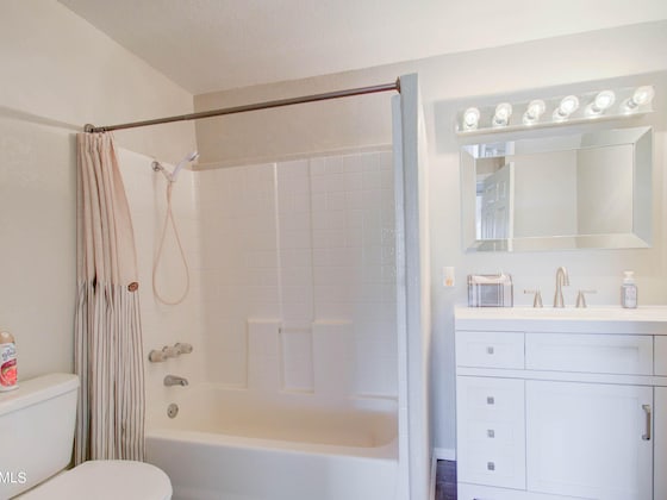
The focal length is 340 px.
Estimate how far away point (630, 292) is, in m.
1.82
